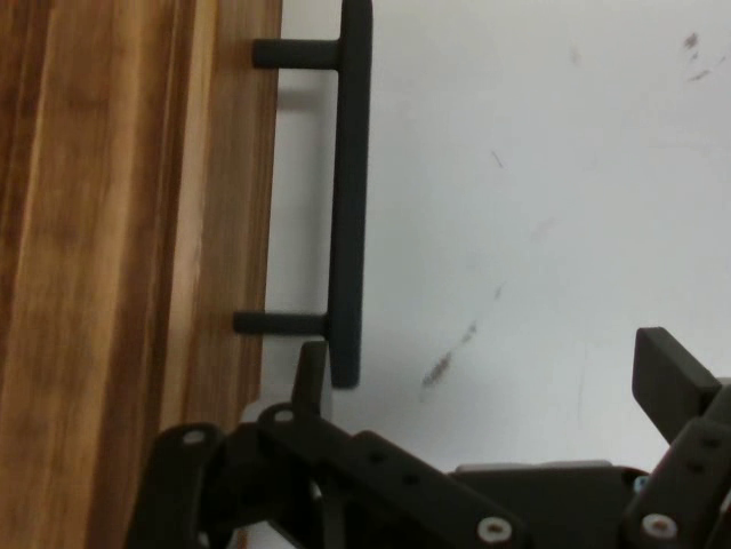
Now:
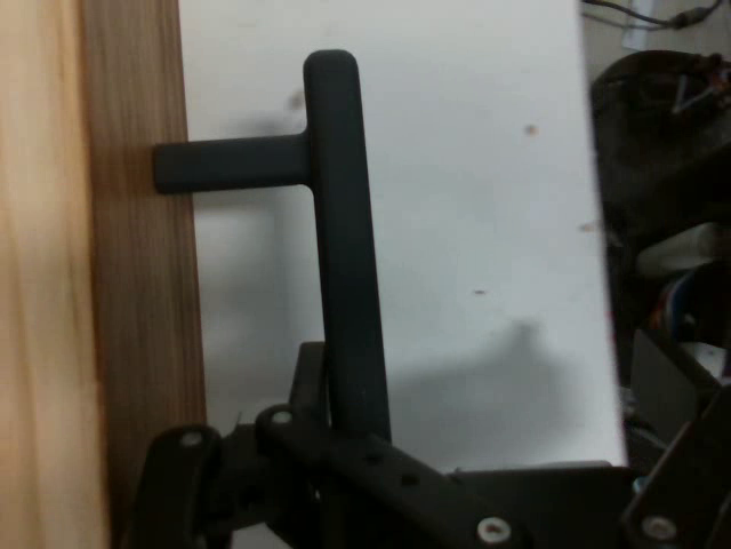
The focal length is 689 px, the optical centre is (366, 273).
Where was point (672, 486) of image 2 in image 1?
on the gripper
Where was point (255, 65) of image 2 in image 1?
[675, 24]
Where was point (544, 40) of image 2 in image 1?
out of view
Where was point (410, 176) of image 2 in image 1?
out of view
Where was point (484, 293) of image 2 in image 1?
out of view
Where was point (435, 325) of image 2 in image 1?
out of view
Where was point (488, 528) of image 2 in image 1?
on the gripper
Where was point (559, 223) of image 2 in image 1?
out of view
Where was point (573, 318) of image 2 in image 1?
out of view
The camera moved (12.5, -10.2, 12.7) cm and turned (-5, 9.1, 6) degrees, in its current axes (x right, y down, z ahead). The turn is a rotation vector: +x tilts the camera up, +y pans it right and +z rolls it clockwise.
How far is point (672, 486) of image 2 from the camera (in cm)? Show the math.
In image 1: it moves with the camera, so can't triangulate
Depth: about 10.1 cm
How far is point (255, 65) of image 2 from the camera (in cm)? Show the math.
In image 1: (675, 24)
Lens distortion: small
Without the rotation = (675, 24) rotated by (5, -9.1, -6) degrees = (531, -56)
Shift in x = 531 - 255 = 276 px
Pixels from centre = 531 - 366 = 165 px
Depth = (focal length * move right - pixels from centre * move ahead) / shift = (689 * 12.5 - 165 * 12.7) / 276 = (8612.5 - 2095.5) / 276 = 6517 / 276 = 23.6 cm
